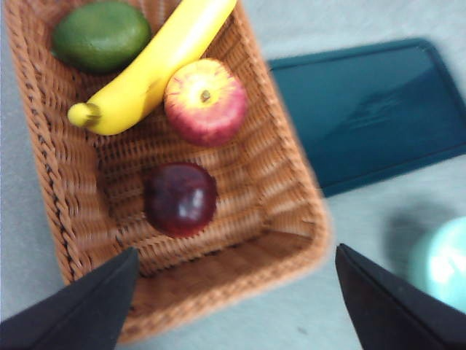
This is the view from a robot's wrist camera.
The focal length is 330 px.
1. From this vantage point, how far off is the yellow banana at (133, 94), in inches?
10.6 in
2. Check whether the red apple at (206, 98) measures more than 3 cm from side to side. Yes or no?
yes
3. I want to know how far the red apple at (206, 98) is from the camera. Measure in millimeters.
264 mm
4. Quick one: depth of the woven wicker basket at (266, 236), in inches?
11.8 in
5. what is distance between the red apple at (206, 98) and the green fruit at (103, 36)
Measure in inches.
4.1 in
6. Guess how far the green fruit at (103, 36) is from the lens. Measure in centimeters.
27.6 cm
